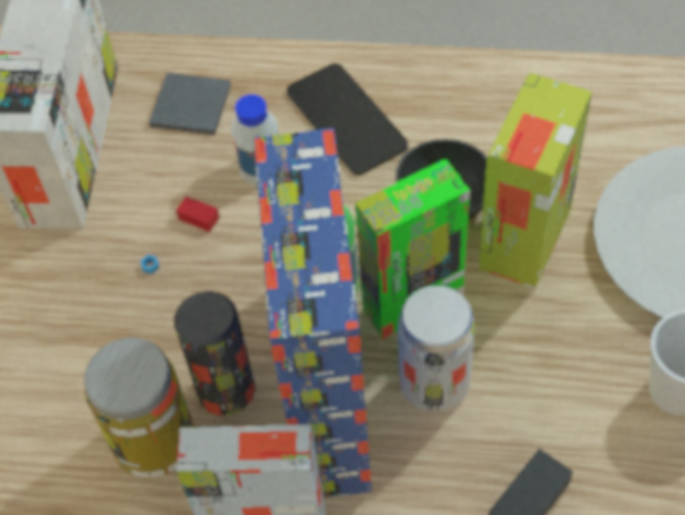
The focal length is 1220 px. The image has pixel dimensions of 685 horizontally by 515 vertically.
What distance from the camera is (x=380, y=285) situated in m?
1.052

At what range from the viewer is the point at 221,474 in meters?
0.878

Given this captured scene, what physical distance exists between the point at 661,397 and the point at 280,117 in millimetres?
493

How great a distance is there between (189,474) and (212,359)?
0.474ft

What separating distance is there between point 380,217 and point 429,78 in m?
0.353

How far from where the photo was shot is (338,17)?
256.5 cm

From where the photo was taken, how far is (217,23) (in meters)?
2.572

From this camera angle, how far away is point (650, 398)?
1081 mm

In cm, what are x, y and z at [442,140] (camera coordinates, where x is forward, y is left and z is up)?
(120.4, -9.9, 11.6)

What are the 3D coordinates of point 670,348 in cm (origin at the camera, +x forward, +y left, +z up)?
(107.2, -29.2, -8.1)

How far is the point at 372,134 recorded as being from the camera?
1255 millimetres

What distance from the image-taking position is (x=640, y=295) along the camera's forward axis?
1121mm

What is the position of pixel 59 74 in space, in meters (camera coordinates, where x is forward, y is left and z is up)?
(1.130, 0.258, 0.167)

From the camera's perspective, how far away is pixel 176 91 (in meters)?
1.300

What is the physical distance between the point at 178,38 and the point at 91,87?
0.157 metres

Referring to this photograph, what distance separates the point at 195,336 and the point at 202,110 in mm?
369

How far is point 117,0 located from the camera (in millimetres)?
2622
